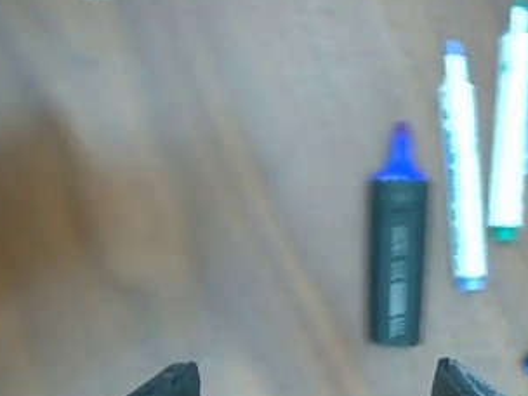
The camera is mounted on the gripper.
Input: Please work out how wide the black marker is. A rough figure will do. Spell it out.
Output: two centimetres
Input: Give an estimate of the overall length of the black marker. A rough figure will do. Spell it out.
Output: ten centimetres
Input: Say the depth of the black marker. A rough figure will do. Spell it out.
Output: thirty centimetres
